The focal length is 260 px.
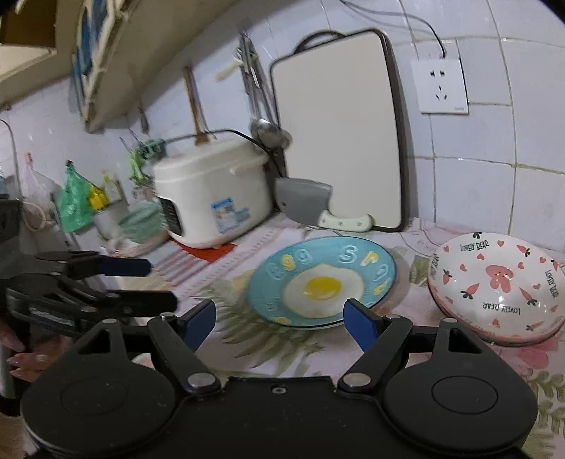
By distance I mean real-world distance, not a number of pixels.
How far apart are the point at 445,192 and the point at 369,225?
154 millimetres

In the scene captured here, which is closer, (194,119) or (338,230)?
(338,230)

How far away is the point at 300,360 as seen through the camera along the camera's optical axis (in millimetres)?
259

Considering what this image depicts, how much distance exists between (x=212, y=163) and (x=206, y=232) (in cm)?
14.0

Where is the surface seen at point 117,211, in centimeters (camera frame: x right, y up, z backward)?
(-60.9, 12.9, -85.6)

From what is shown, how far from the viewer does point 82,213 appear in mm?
1325

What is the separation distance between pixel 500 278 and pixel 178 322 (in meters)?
0.35

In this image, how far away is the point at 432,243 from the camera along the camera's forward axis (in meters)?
0.38

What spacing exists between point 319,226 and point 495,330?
385 mm

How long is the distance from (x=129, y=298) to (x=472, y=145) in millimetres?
480

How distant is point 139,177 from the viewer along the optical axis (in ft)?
3.41

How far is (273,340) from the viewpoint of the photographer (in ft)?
0.97

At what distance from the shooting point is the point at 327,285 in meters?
0.35

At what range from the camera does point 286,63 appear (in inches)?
17.77

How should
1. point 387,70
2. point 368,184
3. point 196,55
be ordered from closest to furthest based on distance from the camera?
point 387,70, point 368,184, point 196,55

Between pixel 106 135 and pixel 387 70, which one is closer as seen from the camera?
pixel 387 70

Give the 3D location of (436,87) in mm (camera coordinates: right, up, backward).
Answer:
(247, 249, -302)

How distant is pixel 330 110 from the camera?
436 mm

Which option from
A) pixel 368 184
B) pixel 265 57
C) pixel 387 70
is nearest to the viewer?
pixel 387 70

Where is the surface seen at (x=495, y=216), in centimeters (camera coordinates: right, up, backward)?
(36.9, 4.9, -33.2)

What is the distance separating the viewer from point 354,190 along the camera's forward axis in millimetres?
467

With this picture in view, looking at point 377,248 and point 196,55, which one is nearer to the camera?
point 377,248

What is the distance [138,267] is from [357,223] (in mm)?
367
